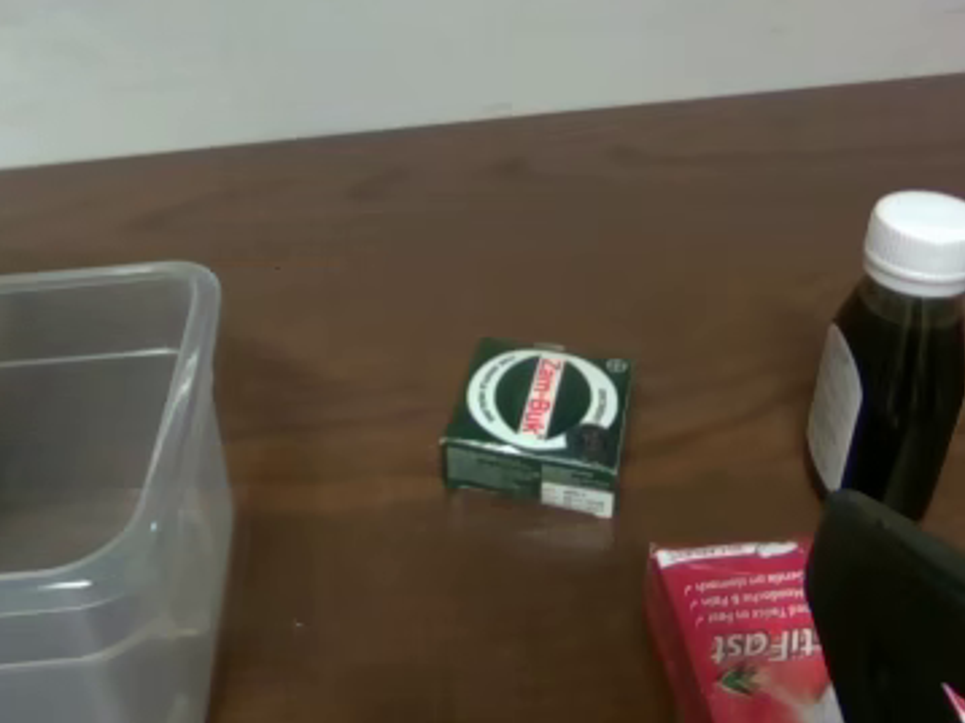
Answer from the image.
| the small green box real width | 2.3 inches |
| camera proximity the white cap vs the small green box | the white cap |
